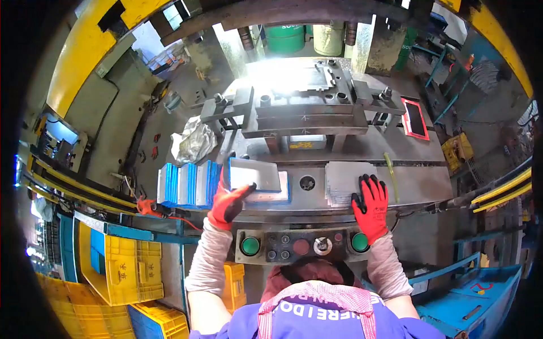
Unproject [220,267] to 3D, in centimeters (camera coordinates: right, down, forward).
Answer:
(-14.4, 21.8, 35.4)

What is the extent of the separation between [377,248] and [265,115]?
424 millimetres

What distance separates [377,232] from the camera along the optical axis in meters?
0.368

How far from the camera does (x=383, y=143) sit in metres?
0.518

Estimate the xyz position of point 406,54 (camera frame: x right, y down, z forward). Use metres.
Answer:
(2.116, -2.067, 1.797)

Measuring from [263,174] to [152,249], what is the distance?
699 mm

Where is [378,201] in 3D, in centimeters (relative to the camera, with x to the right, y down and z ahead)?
(24.1, 6.4, 38.0)

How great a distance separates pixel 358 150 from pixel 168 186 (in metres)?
0.620

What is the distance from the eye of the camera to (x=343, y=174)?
0.458m

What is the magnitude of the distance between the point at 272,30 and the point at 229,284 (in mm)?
2733

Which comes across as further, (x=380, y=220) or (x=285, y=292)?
(x=380, y=220)

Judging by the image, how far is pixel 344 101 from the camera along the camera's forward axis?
35.5 centimetres

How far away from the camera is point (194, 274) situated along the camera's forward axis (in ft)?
1.038

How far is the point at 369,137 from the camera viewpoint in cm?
53.4

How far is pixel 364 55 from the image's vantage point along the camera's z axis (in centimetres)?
58.6

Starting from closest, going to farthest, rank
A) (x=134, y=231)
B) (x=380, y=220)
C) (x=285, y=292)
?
1. (x=285, y=292)
2. (x=380, y=220)
3. (x=134, y=231)

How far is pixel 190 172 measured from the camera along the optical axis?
1.592 feet

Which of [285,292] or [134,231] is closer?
[285,292]

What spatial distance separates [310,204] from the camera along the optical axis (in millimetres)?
480

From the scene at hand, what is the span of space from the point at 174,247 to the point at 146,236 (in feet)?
0.785

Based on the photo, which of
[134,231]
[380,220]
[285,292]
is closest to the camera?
[285,292]

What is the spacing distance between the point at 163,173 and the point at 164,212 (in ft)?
0.596
